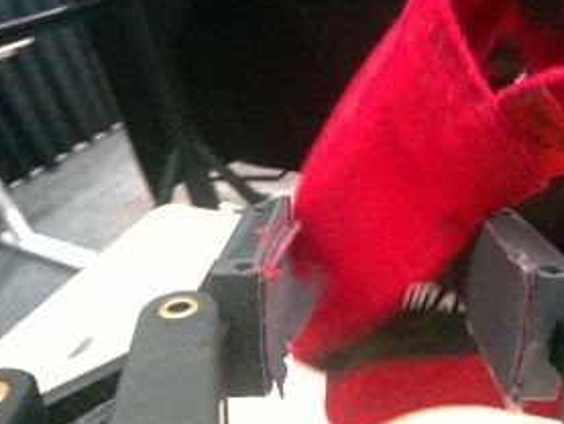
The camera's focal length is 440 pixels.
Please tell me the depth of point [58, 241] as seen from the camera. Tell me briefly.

179 centimetres.

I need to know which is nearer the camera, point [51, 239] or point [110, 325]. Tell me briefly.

Looks like point [110, 325].

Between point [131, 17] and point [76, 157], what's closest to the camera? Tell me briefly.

Point [131, 17], by the look of it.

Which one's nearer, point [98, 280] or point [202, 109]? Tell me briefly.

Point [98, 280], I think.

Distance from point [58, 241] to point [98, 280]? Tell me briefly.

136 centimetres

